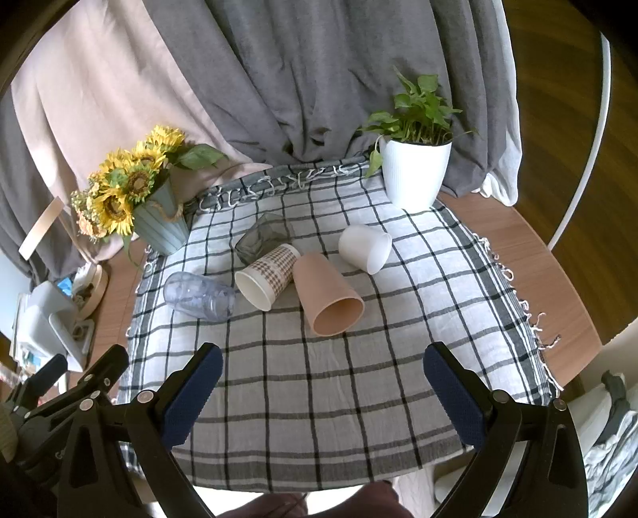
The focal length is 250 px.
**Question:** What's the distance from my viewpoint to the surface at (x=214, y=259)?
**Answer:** About 46.8 centimetres

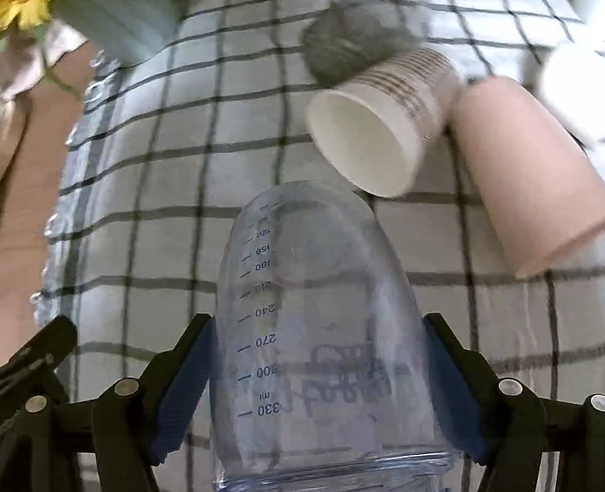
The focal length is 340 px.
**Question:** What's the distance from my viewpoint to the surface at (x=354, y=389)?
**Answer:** About 7.9 centimetres

